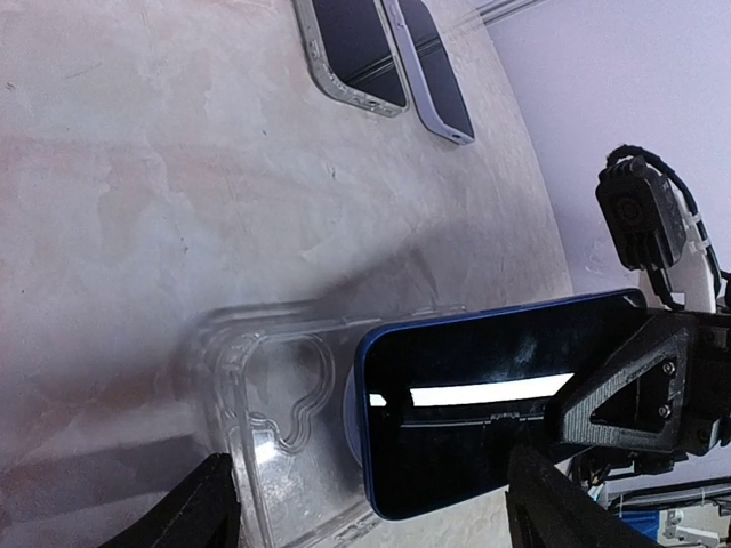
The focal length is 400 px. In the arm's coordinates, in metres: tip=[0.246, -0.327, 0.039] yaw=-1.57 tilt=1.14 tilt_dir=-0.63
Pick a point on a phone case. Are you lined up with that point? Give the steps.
Phone case: at (435, 125)
Where the gripper would land if lowered straight down: (285, 465)
Gap right in the picture: about 0.104 m
Gap up in the picture: about 0.196 m
Picture right, in the arm's axes = (cos(yaw), sin(yaw)) = (cos(-1.57), sin(-1.57)) = (0.001, -1.000)
Picture up, in the arm's axes = (-sin(yaw), cos(yaw)) = (1.000, 0.001)
Move = gap right * picture right + gap up * picture up = 0.104 * (0.001, -1.000) + 0.196 * (1.000, 0.001) = (0.196, -0.104) m
Goal = tip + move = (0.246, -0.327) + (0.196, -0.104) = (0.442, -0.431) m
Length of the move = sqrt(0.196^2 + (-0.104)^2) = 0.222 m
Lined up (within 0.02 m)? 0.222 >= 0.02, so no
